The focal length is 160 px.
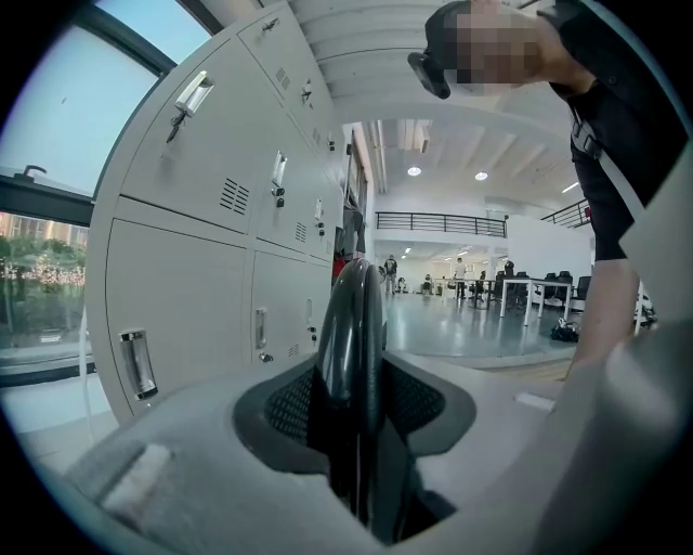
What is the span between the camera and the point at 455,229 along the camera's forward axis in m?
6.07

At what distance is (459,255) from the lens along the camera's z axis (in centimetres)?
609.2

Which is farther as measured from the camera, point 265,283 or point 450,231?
point 450,231

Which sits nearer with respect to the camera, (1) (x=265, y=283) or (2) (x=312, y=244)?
(1) (x=265, y=283)

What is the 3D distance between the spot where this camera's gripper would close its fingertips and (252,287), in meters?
0.34

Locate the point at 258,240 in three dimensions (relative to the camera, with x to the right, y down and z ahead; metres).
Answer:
(-0.219, -0.077, 0.363)

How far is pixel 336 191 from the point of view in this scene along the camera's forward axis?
0.88m

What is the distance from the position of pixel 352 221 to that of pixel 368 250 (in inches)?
184.74

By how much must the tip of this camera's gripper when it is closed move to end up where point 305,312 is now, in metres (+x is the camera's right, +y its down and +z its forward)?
(-0.180, 0.110, 0.522)

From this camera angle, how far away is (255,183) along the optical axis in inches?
12.83

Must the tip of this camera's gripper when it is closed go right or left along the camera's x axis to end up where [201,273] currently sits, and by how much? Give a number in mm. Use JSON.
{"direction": "left", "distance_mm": 263}

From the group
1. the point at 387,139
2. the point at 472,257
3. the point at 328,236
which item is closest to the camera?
the point at 328,236

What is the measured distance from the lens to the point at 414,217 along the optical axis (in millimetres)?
6533

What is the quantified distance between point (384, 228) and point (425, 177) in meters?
2.88

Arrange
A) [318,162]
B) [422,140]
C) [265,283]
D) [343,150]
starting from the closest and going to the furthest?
[265,283] < [318,162] < [343,150] < [422,140]

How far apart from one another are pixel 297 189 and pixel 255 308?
0.40m

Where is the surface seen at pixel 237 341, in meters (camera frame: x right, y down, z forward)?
(-0.247, 0.156, 0.306)

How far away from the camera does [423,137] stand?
12.352ft

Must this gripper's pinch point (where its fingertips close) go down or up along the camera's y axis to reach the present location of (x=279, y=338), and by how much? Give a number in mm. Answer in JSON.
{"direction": "down", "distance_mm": 153}

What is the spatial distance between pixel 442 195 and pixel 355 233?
253.10 inches

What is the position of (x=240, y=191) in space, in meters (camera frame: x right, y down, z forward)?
(-0.230, -0.172, 0.291)

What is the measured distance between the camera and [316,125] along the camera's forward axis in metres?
0.55

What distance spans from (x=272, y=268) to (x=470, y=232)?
783.4cm

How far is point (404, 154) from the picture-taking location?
203.99 inches

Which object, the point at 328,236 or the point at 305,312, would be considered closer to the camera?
the point at 305,312

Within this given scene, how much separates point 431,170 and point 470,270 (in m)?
4.57

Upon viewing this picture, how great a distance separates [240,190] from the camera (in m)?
0.29
